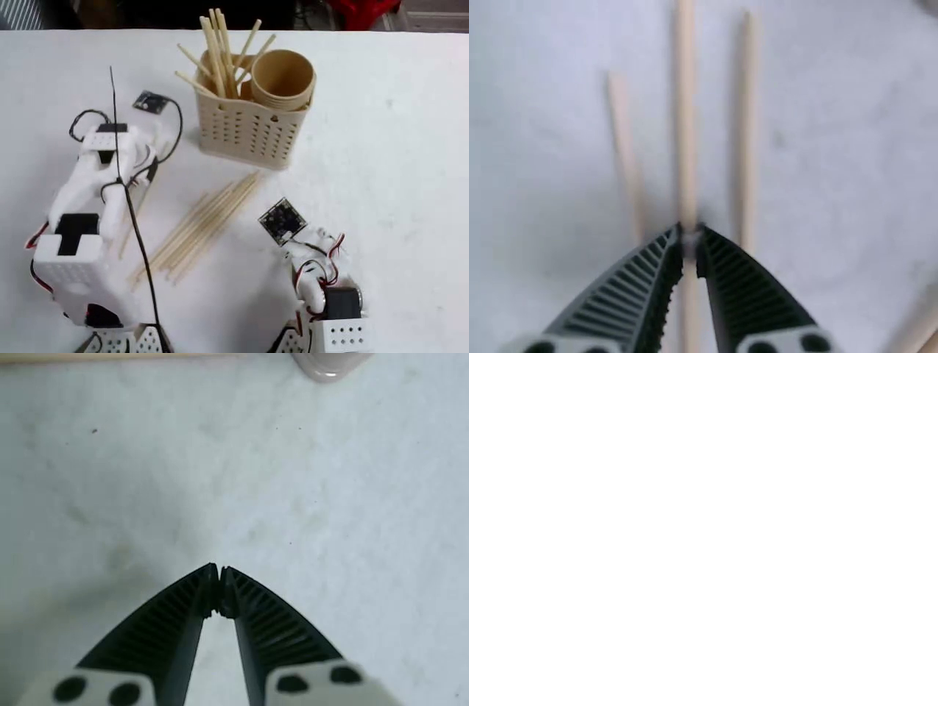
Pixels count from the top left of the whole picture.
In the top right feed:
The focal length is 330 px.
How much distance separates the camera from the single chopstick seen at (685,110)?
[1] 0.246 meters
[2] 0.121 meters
2
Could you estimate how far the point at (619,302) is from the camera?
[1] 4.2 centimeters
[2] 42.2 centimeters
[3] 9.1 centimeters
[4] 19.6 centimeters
3
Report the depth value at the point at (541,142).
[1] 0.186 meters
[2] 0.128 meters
2
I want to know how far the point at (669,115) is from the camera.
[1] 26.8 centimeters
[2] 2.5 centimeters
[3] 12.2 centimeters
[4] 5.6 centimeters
3
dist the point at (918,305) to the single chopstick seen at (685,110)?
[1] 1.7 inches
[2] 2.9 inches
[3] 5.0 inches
3
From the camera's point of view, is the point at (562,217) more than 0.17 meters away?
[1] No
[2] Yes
1
